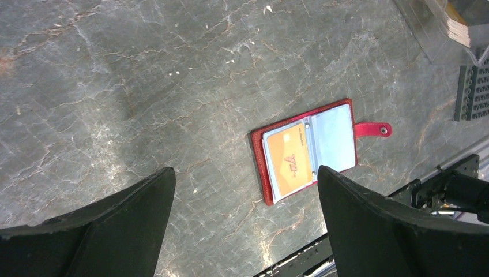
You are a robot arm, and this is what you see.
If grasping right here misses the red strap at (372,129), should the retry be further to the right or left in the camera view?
right

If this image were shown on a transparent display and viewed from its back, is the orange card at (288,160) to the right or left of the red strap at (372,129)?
right

